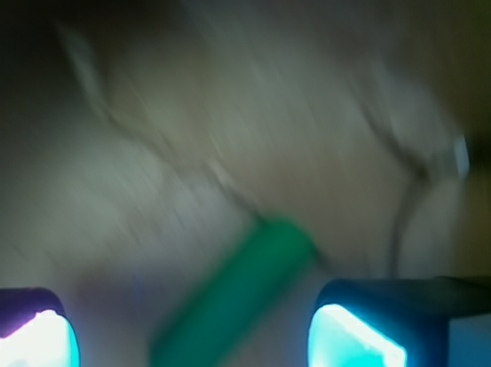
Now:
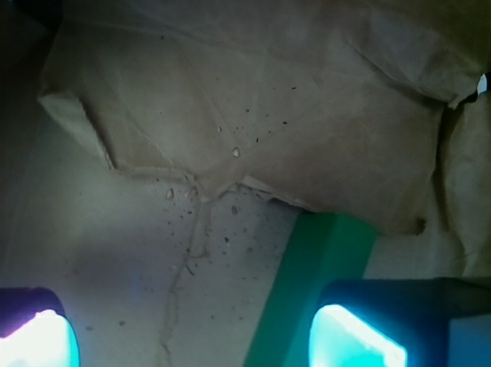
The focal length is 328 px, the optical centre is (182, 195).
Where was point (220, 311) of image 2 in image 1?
[151, 283]
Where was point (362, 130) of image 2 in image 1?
[331, 168]
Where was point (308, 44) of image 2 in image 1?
[307, 81]
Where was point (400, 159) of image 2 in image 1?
[358, 204]
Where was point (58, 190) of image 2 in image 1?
[50, 131]
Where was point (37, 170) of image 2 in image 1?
[39, 108]
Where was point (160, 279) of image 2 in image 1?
[108, 237]
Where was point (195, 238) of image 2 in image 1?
[152, 211]
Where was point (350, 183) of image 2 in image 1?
[305, 210]
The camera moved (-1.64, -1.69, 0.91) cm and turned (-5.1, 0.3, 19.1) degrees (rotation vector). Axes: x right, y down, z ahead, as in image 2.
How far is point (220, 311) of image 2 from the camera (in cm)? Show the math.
Same point in image 1: (151, 283)
Lens distortion: small
Without the rotation = (151, 283) rotated by (5.1, -0.3, -19.1) degrees = (175, 258)
Parallax in y = 258 − 311 = -53 px
Pixels from centre = 258 − 195 = 63 px
Depth = (focal length × move down − pixels from centre × move ahead) ÷ parallax = (328 × (-1.69) − 63 × 0.91) ÷ (-53) = (-554.32 − 57.33) ÷ (-53) = -611.65 ÷ (-53) = 11.5 cm
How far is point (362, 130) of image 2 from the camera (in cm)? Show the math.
Same point in image 1: (331, 168)
Lens distortion: small
Without the rotation = (331, 168) rotated by (5.1, -0.3, -19.1) degrees = (309, 91)
Parallax in x = 309 − 362 = -53 px
Pixels from centre = 309 − 182 = 127 px
Depth = (focal length × move right − pixels from centre × move ahead) ÷ parallax = (328 × (-1.64) − 127 × 0.91) ÷ (-53) = (-537.92 − 115.57) ÷ (-53) = -653.49 ÷ (-53) = 12.3 cm
